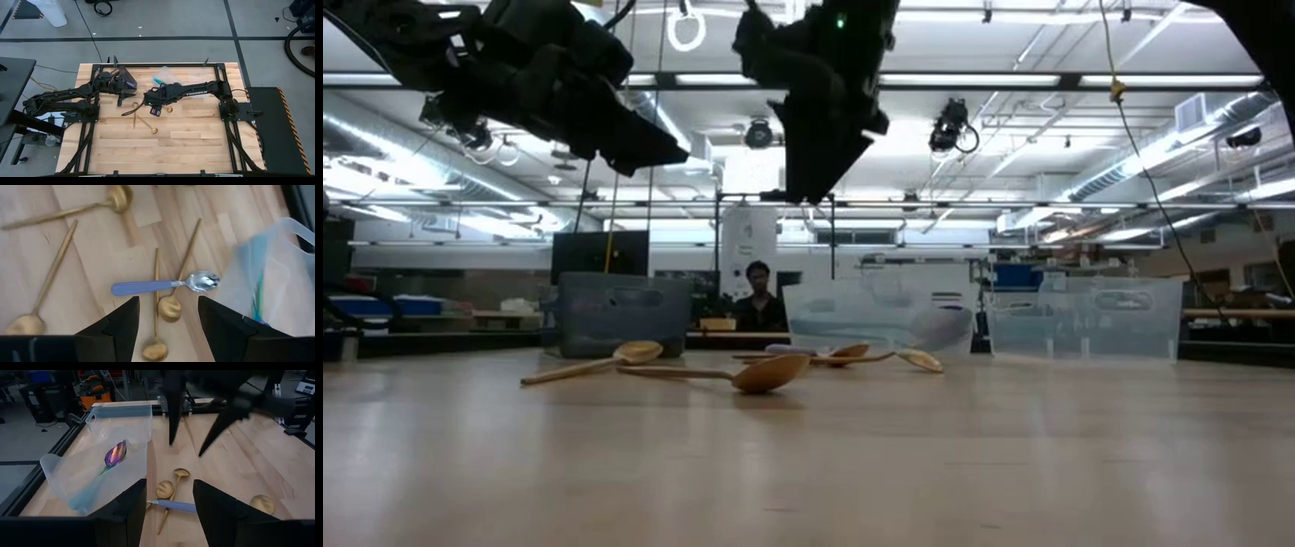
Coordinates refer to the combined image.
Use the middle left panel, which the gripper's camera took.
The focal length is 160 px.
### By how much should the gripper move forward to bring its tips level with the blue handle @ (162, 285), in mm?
118

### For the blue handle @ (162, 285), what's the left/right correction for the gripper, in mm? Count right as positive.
-2

